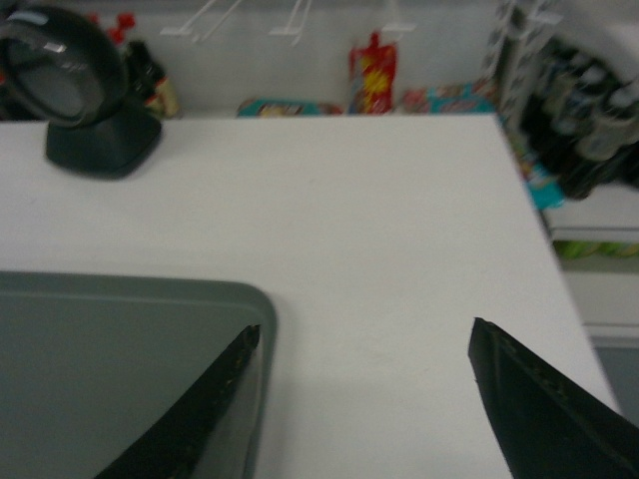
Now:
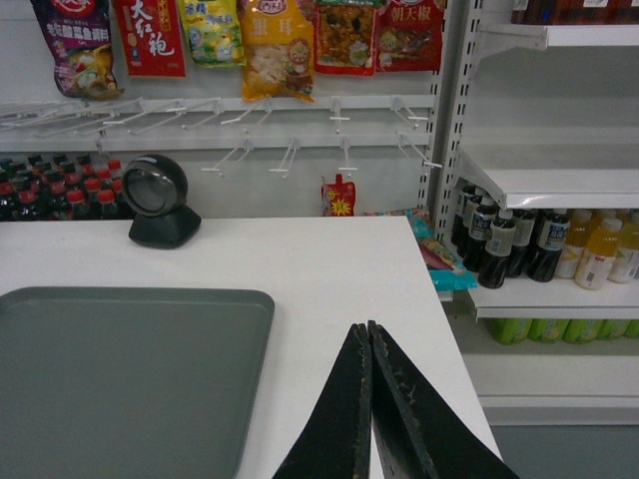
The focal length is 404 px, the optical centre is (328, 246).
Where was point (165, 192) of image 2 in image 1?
[83, 82]
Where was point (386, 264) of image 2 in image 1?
[469, 214]
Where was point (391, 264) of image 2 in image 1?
[478, 214]
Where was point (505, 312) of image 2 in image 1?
[589, 234]
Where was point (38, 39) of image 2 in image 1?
out of view
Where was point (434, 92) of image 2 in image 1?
out of view
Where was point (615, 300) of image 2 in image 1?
out of view
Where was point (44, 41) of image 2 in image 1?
out of view
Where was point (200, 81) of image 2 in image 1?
out of view
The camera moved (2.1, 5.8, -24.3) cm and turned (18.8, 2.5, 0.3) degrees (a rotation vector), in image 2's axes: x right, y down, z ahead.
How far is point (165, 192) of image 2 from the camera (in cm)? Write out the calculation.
Same point in image 1: (83, 82)
Lens distortion: small
With the camera's turn undone = (83, 82) rotated by (-18.8, -2.5, -0.3) degrees = (77, 222)
Shift in x = 77 − 165 = -88 px
Pixels from centre = 77 − 328 = -251 px
Depth = (focal length × move right − pixels from centre × move ahead) ÷ shift = (404 × 2.1 − (-251) × (-24.3)) ÷ (-88) = (848.4 − 6099.3) ÷ (-88) = -5250.9 ÷ (-88) = 59.7 cm
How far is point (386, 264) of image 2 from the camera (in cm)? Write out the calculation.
Same point in image 1: (469, 214)
Lens distortion: small
With the camera's turn undone = (469, 214) rotated by (-18.8, -2.5, -0.3) degrees = (453, 348)
Shift in y = 348 − 264 = 84 px
Pixels from centre = 348 − 246 = 102 px
Depth = (focal length × move down − pixels from centre × move ahead) ÷ shift = (404 × 5.8 − 102 × (-24.3)) ÷ 84 = (2343.2 − (-2478.6)) ÷ 84 = 4821.8 ÷ 84 = 57.4 cm
